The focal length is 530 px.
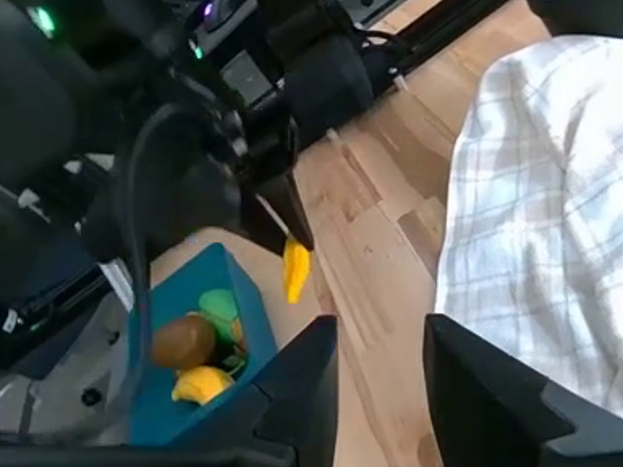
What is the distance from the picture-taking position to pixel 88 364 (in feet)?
7.477

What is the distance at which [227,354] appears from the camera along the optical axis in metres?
0.493

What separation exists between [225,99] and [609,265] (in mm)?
267

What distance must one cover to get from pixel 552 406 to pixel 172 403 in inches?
18.87

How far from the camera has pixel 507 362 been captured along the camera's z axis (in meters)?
0.079

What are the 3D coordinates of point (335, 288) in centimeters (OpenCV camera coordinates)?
(2.4, 5.3, 50.2)

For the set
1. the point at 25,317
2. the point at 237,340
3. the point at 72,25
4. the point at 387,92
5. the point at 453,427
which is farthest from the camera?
the point at 25,317

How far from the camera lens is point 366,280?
48.4 cm

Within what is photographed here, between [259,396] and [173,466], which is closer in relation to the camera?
[173,466]

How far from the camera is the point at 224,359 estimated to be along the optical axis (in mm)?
490

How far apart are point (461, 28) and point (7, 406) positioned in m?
2.607

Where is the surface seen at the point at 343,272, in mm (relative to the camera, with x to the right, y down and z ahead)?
(32, 38, 509)

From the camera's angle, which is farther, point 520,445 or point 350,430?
point 350,430

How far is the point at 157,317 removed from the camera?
561 millimetres

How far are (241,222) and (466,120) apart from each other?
285 mm

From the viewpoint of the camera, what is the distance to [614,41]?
0.431 metres

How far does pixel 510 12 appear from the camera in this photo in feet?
2.063

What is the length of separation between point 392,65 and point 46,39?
536 mm

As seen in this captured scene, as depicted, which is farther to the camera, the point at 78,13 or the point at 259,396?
the point at 78,13

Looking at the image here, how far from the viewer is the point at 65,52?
0.185 meters

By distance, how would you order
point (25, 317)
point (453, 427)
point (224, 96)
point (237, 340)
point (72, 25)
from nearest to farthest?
point (453, 427) < point (72, 25) < point (224, 96) < point (237, 340) < point (25, 317)

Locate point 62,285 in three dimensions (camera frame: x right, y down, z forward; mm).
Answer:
(-381, 80, 817)

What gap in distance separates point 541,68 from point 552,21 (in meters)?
0.047
